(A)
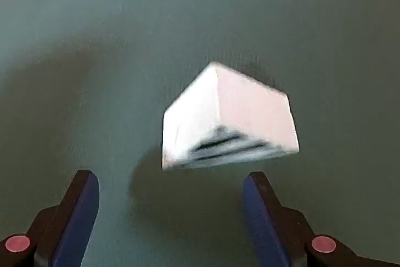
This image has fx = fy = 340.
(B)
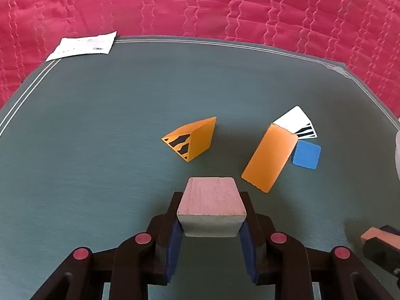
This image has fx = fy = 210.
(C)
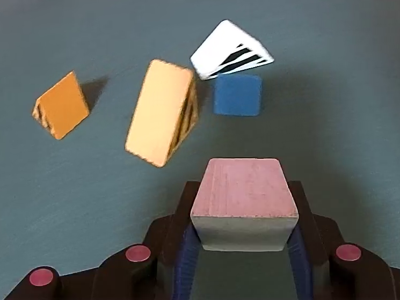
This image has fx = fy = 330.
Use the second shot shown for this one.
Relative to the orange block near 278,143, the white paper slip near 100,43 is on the left in the image.
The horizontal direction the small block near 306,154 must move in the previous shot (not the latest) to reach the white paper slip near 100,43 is left.
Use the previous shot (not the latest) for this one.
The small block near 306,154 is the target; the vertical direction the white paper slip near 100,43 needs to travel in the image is down.
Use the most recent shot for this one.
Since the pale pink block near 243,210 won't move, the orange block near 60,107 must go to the right in the image to meet it.
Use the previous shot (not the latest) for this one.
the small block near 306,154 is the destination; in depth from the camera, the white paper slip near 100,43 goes closer
